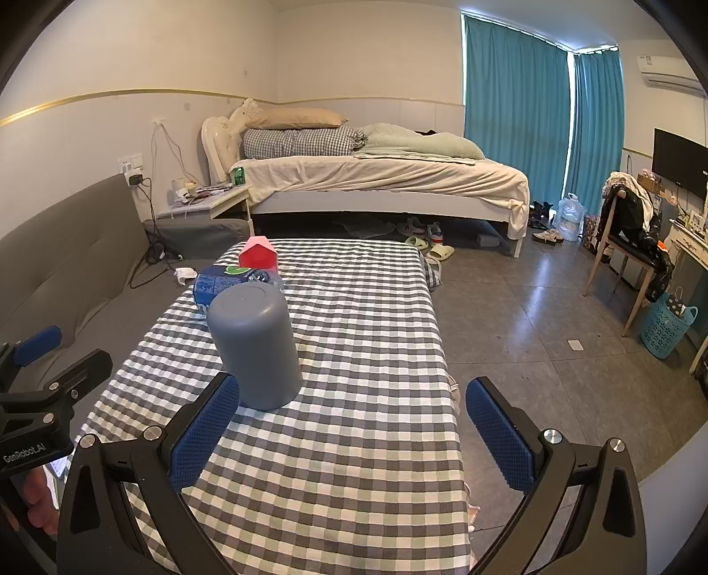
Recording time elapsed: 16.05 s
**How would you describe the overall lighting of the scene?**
Bright and fairly even

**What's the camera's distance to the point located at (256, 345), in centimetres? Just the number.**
19.4

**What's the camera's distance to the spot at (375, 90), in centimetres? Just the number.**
240.6

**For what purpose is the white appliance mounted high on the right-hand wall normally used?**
Cooling or heating the room

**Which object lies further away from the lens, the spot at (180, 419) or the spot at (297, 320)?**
spot at (297, 320)

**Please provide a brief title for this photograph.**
Robotic grippers in a bedroom

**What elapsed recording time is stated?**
16.05 s

